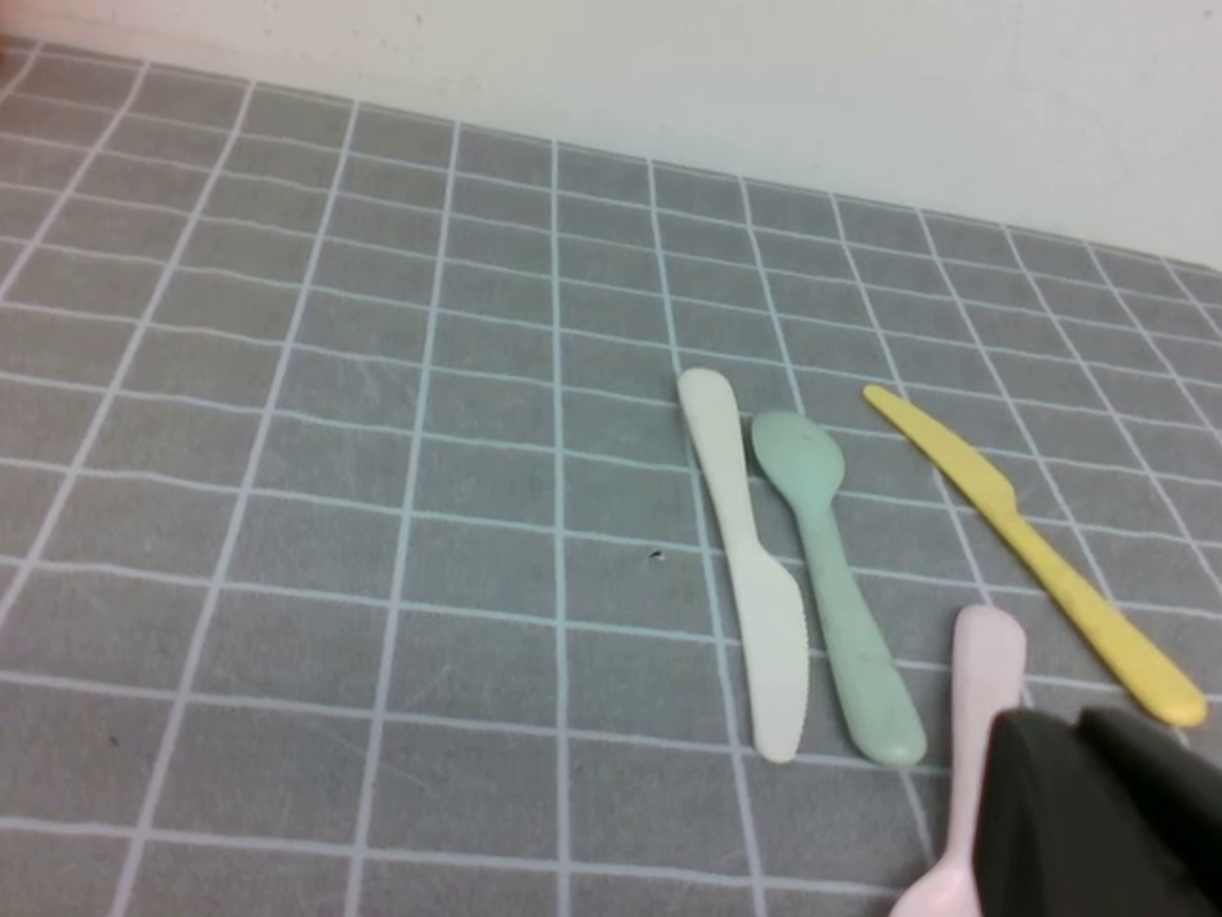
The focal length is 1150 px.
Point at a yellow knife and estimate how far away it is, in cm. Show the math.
Position in the image: (1032, 551)
Endpoints: (886, 388), (1195, 724)
Apparent span = √((1195 - 886)² + (724 - 388)²) = 456 px
Real span ≈ 17.9 cm
Distance from the camera = focal length · real span / apparent span = 1150 · 17.9 / 456 = 45.1 cm
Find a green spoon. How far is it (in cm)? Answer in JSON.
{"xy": [839, 583], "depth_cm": 39.0}
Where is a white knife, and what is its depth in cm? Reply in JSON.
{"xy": [745, 558], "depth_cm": 38.7}
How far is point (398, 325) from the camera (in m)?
0.446
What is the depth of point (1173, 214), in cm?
63.9
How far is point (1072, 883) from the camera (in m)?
0.084
